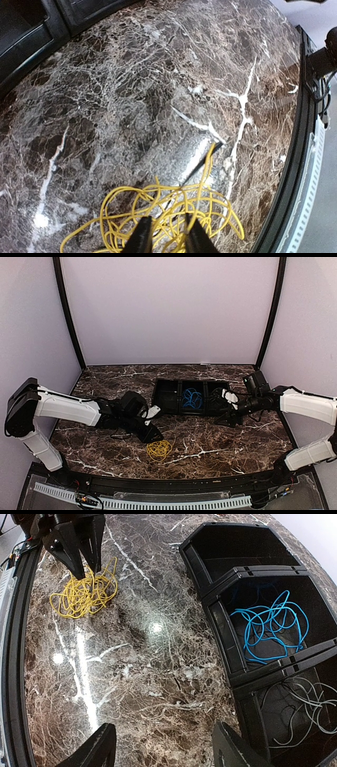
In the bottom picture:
Along the approach direction, how far must the gripper still advance to reach the black tray @ (224, 640)? 12.3 cm.
does the gripper need to shift right to line up with the black tray @ (224, 640)
Yes or no? Yes.
